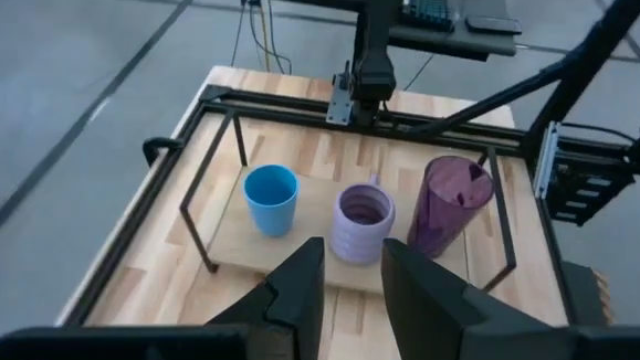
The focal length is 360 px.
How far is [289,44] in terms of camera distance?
2.654m

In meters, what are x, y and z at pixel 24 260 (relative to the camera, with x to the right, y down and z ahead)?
(-1.237, 0.336, 1.479)

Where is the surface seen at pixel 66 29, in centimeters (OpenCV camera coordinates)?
(-189.0, -112.6, 268.5)

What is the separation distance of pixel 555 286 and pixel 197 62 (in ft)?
8.089

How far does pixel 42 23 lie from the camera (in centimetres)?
271.0

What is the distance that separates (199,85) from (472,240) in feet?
6.858

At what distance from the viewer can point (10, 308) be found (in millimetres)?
1345

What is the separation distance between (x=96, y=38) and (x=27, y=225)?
1.643m

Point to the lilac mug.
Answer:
(362, 220)

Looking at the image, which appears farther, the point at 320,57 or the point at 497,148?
the point at 320,57

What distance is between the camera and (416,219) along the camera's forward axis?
0.547 m

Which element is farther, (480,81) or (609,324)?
(480,81)

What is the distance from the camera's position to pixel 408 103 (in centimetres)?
90.0

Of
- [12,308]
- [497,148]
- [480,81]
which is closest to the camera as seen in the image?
[497,148]

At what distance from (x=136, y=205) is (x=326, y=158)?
0.377 m

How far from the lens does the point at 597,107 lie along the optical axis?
231.1 centimetres

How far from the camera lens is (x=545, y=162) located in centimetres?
73.0

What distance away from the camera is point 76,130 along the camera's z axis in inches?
78.33
